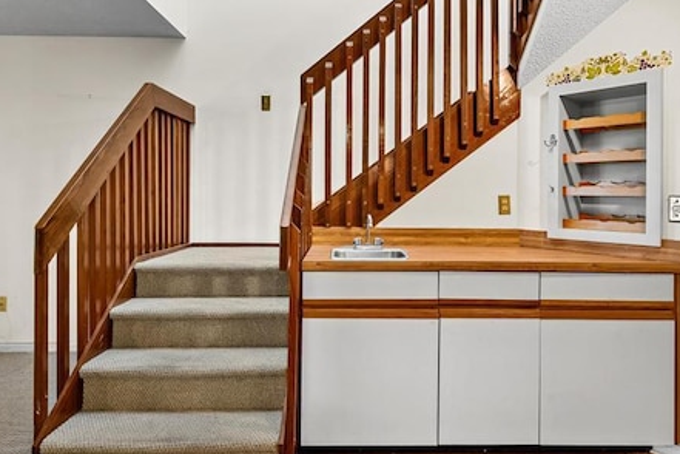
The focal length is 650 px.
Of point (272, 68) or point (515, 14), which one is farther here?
point (272, 68)

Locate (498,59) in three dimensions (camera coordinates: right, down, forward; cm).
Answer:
(95, -100, 379)

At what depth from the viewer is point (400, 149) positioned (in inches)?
150

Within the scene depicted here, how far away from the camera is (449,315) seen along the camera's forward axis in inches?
112

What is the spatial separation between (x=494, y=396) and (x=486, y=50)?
2239mm

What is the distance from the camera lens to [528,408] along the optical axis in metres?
2.84

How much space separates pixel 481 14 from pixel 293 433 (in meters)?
2.56

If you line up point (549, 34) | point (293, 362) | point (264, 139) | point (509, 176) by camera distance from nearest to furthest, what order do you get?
point (293, 362) → point (549, 34) → point (509, 176) → point (264, 139)

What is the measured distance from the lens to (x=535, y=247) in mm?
3597

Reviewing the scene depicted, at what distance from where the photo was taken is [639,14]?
2892mm

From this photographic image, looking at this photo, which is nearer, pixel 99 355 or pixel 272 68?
pixel 99 355

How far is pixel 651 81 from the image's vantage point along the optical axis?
2.85m

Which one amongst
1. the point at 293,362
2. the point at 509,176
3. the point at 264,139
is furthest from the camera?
the point at 264,139

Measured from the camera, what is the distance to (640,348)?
9.20ft

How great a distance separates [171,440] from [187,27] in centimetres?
297

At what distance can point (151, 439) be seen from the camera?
2532mm

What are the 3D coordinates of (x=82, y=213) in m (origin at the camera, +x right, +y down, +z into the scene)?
(-1.07, -0.06, 2.72)

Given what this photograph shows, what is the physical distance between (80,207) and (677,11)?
2.68m

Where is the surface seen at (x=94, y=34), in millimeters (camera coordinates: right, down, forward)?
(-1674, -1314, 4413)

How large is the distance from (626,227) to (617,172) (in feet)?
0.94

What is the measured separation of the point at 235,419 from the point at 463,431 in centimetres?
99

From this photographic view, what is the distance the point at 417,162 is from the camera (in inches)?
151
